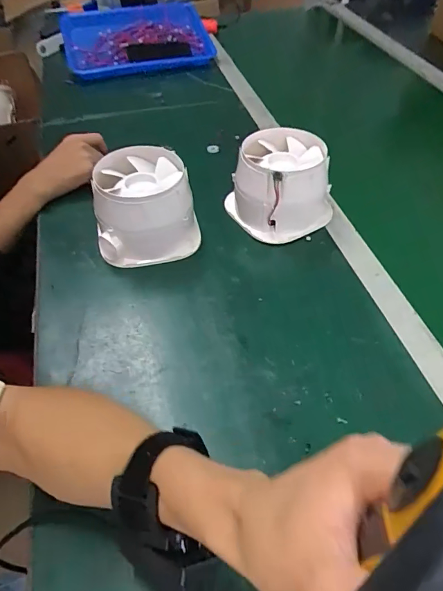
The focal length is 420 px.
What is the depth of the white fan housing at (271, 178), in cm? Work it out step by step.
Edge pixels: (278, 127), (278, 244)
Actual size ≈ 16.2 cm
Size in the image = 244 - 127 = 117 px
Distance from the camera = focal length × actual size / size in the image = 420 × 16.2 / 117 = 58.2 cm
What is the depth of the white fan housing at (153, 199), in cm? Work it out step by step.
Edge pixels: (143, 145), (143, 267)
Actual size ≈ 16.2 cm
Size in the image = 267 - 145 = 122 px
Distance from the camera = focal length × actual size / size in the image = 420 × 16.2 / 122 = 55.8 cm
